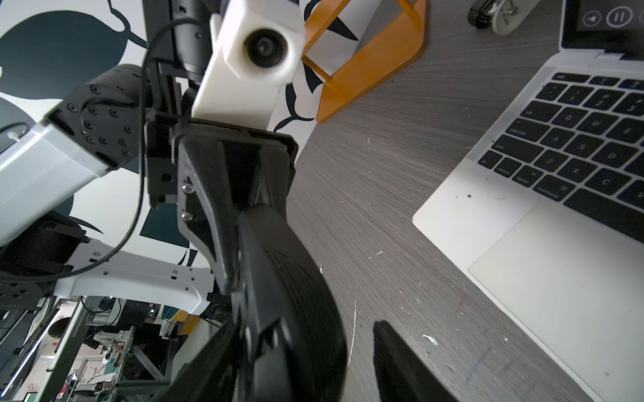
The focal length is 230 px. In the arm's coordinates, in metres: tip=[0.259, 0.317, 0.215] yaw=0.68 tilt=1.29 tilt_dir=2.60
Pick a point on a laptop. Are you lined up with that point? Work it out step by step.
Laptop: at (533, 216)
Going straight down, the gripper lands at: (483, 364)
Offset right in the image ~ 0.085 m
Offset up in the image ~ 0.099 m
Image right, in the arm's axes = (cos(yaw), sin(yaw)) = (cos(0.68), sin(0.68)) = (0.778, 0.629)
Image up, in the arm's axes = (-sin(yaw), cos(yaw)) = (-0.629, 0.778)
Move = offset right * image right + offset up * image up = 0.085 * (0.778, 0.629) + 0.099 * (-0.629, 0.778) = (0.004, 0.130) m
Goal = tip + move = (0.259, 0.317) + (0.004, 0.130) = (0.263, 0.447) m
Length of the move = sqrt(0.004**2 + 0.130**2) = 0.130 m
Lined up (within 0.02 m)? 0.130 >= 0.02, so no
